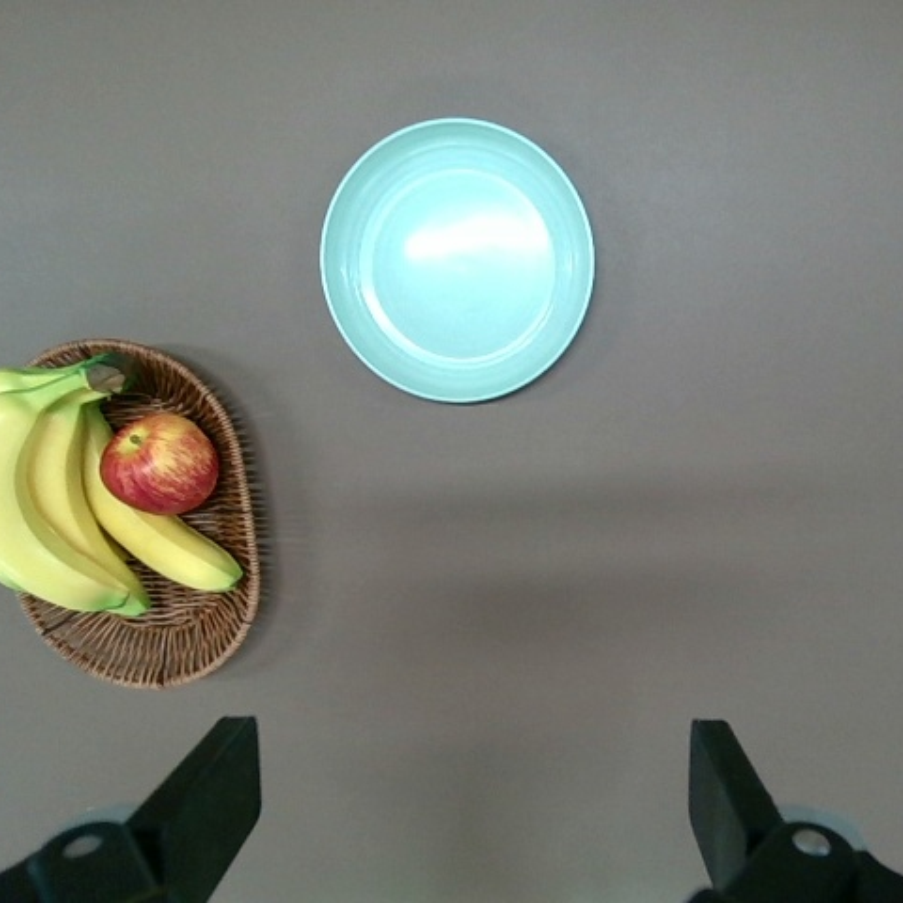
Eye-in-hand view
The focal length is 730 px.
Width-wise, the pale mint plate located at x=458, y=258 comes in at 20 cm.
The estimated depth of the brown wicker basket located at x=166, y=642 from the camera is 60 cm.
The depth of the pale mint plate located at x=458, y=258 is 54 cm.
